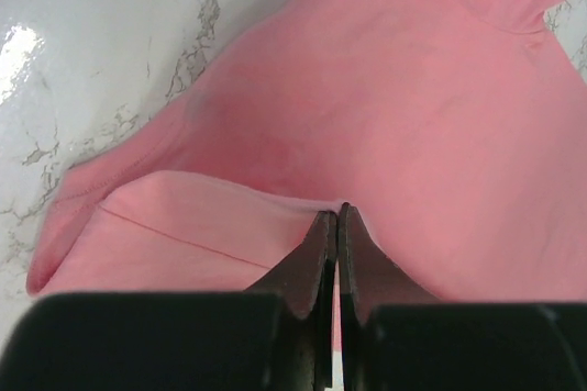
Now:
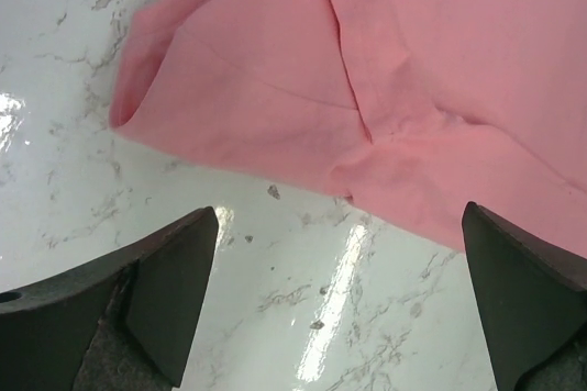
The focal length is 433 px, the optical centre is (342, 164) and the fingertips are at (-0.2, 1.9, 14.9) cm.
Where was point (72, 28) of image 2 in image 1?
out of view
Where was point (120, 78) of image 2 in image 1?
[42, 240]
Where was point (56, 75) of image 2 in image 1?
out of view
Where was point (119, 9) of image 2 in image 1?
[51, 162]
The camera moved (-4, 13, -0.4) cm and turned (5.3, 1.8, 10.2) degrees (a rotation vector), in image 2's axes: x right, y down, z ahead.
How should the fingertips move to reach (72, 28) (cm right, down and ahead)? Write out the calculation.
Same point in image 1: out of view, so can't triangulate
Depth ~ 21.5 cm
Right of the camera ~ -13.7 cm
Down from the camera ~ -6.9 cm
Offset = (right, down, depth) - fingertips = (-13.7, -6.9, 21.5) - (-0.2, 1.9, 14.9) = (-13.5, -8.8, 6.6) cm
Between the fingers? no
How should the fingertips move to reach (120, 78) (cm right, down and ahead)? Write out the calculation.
Same point in image 1: (42, 240)
Lens distortion: small
Without the rotation = (42, 240) rotated by (-5.3, -1.8, -10.2) degrees = (36, 340)
Parallax in y = 340 - 78 = 262 px
Pixels from centre = 340 - 164 = 176 px
Depth = (focal length * move down - pixels from centre * move ahead) / parallax = (433 * 13 - 176 * (-0.4)) / 262 = (5629 - (-70.4)) / 262 = 5699.4 / 262 = 21.8 cm
Right of the camera = (x - centre x) * depth / focal length = (120 - 342) * 21.8 / 433 = -11.2 cm
Down from the camera = (y - centre y) * depth / focal length = (78 - 164) * 21.8 / 433 = -4.3 cm
Offset = (right, down, depth) - fingertips = (-11.2, -4.3, 21.8) - (-0.2, 1.9, 14.9) = (-11.0, -6.2, 6.9) cm
Between the fingers? no
